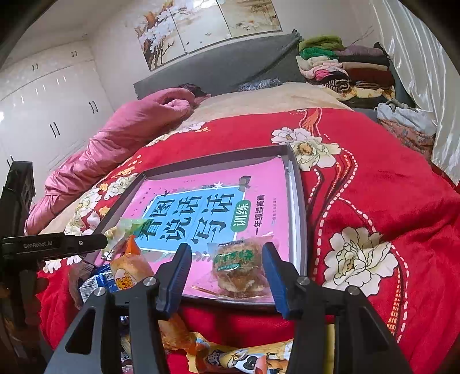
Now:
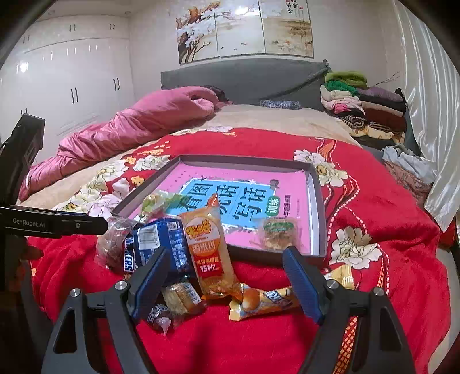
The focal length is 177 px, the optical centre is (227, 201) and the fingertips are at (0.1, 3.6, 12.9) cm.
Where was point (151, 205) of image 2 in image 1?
[110, 242]
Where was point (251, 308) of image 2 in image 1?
[200, 370]
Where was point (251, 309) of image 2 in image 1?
[202, 369]
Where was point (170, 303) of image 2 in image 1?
[127, 353]
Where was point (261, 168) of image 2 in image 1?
[230, 164]
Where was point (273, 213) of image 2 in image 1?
[241, 226]
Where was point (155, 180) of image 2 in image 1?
[120, 207]
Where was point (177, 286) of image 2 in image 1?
[128, 338]
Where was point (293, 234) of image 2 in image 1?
[253, 268]
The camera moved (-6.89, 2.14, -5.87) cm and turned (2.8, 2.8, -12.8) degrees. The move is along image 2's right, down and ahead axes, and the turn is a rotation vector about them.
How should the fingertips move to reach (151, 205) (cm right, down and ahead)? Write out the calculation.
In image 1: (110, 242)
Lens distortion: too large to triangulate
Estimated depth ≈ 24.8 cm
Right of the camera ≈ -11.4 cm
Down from the camera ≈ 0.6 cm
Offset = (right, down, depth) − fingertips = (-11.4, 0.6, 24.8) − (0.1, 3.6, 12.9) = (-11.5, -3.0, 11.9) cm
Between the fingers? no
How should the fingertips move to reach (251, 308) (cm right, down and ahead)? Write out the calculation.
In image 1: (200, 370)
Lens distortion: too large to triangulate
Estimated depth ≈ 13.4 cm
Right of the camera ≈ 2.1 cm
Down from the camera ≈ 9.4 cm
Offset = (right, down, depth) − fingertips = (2.1, 9.4, 13.4) − (0.1, 3.6, 12.9) = (2.0, 5.8, 0.5) cm
Between the fingers? no
